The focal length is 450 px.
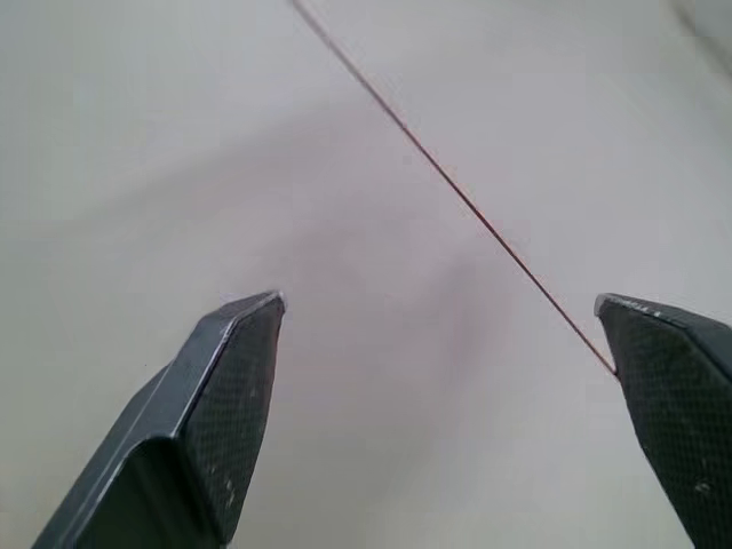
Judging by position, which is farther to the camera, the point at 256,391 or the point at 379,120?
the point at 379,120

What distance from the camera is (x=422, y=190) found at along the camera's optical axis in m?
0.181

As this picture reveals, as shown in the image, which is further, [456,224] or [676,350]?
[456,224]

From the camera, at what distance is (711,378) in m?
0.064

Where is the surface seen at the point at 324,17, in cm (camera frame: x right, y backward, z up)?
(-1.6, -19.7, 11.3)

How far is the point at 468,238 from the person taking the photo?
179 mm

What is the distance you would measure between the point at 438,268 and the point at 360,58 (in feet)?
0.326

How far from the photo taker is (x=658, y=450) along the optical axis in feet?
0.246

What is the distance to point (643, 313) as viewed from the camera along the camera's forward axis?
8.1 cm

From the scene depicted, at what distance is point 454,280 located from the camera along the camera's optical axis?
170mm

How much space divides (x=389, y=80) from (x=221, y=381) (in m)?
0.167

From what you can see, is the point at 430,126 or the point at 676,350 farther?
the point at 430,126

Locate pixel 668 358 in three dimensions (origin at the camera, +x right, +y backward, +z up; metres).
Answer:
(0.050, -0.073, -0.014)

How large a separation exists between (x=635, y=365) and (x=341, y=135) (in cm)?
13.3

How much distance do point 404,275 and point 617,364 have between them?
0.272 feet

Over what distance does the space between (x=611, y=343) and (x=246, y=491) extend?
0.252ft

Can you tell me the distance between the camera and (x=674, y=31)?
0.888 feet

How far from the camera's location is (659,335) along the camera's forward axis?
75 mm

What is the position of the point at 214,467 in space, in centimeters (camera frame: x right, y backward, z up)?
(-2.1, -6.2, -2.7)

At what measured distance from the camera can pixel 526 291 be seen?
177 millimetres

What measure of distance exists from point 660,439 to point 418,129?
0.488 feet
